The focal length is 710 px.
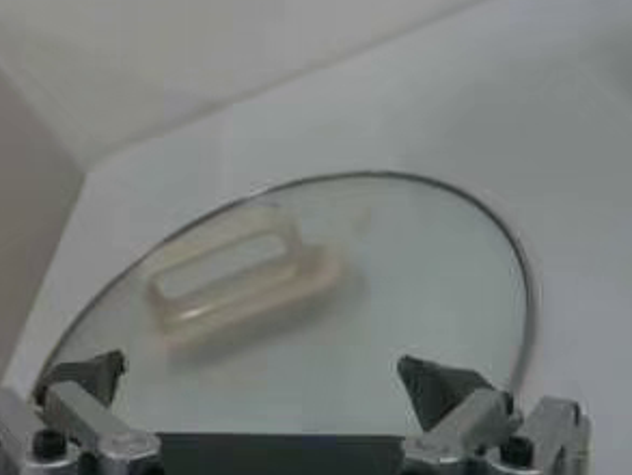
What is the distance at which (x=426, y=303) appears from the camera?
0.358 metres

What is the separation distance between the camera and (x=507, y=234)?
369 millimetres

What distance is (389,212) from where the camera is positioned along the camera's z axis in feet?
1.393

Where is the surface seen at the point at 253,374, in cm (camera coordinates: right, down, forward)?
(-3.3, 6.9, 36.2)

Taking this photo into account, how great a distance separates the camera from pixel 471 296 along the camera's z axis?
0.350 meters

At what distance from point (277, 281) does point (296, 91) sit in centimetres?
30.9

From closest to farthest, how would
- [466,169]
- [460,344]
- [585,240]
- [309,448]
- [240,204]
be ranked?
[309,448]
[460,344]
[585,240]
[466,169]
[240,204]

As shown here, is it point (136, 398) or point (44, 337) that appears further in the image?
point (44, 337)

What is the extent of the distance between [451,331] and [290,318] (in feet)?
0.284

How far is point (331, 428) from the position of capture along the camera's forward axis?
1.063 feet

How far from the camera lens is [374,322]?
0.360 m

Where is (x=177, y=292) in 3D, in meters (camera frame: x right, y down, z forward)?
(-0.070, 0.027, 0.352)

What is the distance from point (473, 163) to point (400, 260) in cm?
9.2

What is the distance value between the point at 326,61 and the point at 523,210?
313mm

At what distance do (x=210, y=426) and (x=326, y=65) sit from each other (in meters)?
0.390

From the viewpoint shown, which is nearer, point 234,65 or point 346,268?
point 346,268

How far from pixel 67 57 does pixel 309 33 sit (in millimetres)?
225

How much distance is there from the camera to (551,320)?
0.326 metres

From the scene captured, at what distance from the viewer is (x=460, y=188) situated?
0.417 metres

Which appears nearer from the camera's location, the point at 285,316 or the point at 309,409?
the point at 309,409

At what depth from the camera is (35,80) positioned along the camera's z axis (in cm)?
64.3

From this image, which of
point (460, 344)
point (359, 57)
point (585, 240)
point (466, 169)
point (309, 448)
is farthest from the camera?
point (359, 57)

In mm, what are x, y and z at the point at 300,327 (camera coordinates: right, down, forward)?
(-9, 46, 373)
